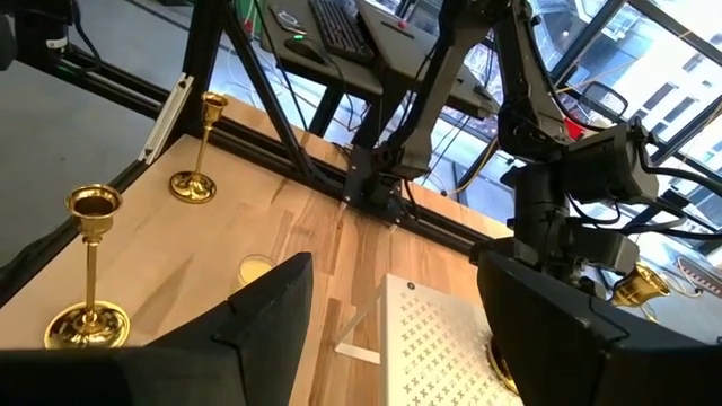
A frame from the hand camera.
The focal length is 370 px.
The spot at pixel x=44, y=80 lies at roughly 176 centimeters from the camera.
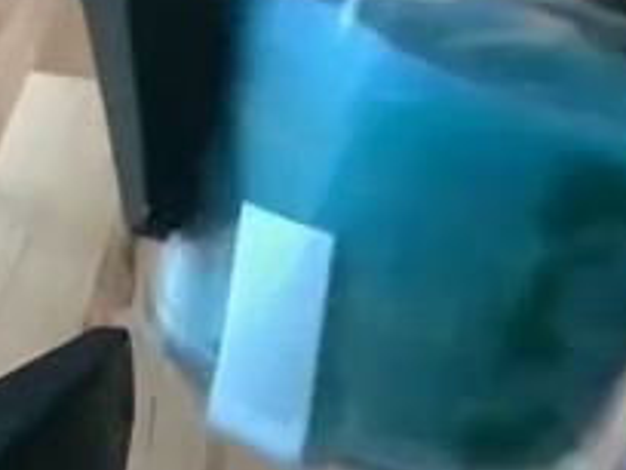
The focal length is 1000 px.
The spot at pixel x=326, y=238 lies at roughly 8 centimeters from the camera.
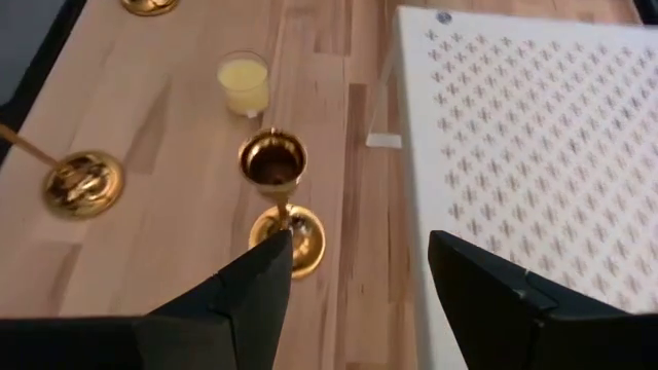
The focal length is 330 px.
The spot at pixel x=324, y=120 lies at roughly 35 centimeters from the camera.
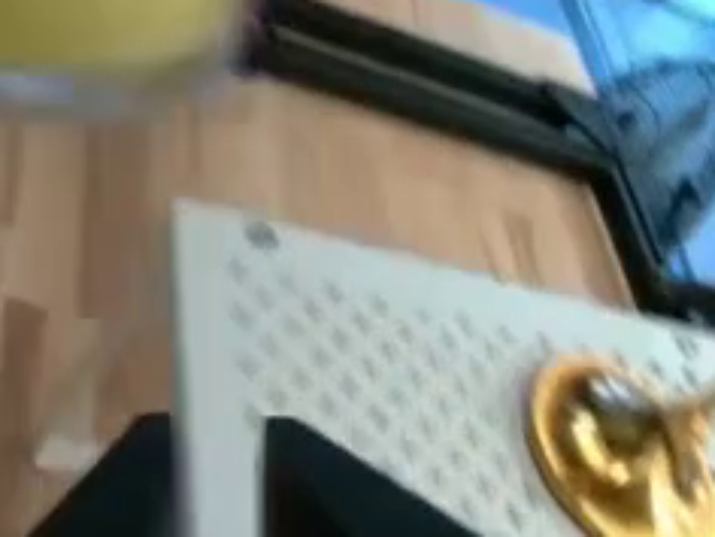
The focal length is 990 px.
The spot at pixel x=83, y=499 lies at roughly 8 centimeters from the camera.
